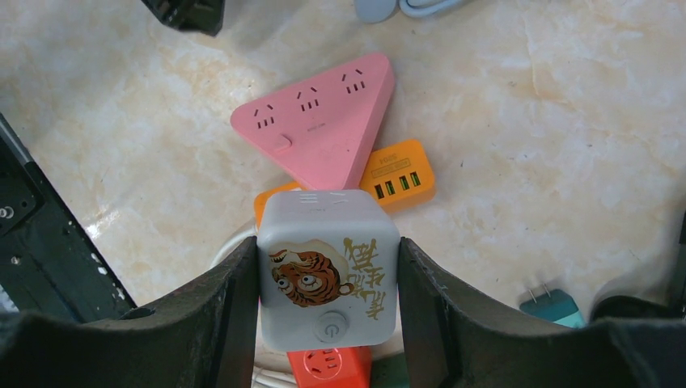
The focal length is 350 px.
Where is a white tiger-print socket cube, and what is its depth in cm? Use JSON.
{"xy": [329, 234], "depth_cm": 13.0}
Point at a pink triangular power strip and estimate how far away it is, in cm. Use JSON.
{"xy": [311, 124], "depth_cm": 29.9}
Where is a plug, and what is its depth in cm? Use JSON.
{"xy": [399, 179], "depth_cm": 29.5}
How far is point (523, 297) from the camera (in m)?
0.322
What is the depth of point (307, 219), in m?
0.134
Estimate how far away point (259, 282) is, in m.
0.129
